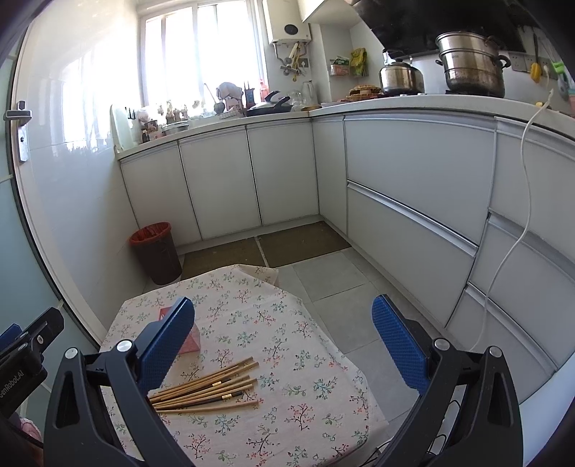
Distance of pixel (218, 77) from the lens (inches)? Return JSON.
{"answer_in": 58.2}
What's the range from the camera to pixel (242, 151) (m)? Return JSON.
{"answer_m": 1.218}
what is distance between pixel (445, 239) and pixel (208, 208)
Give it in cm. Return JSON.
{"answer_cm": 124.5}
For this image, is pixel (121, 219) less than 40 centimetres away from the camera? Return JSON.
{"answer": false}
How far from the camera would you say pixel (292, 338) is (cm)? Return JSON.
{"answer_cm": 47.5}
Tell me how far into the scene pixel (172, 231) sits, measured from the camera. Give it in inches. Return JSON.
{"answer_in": 51.6}
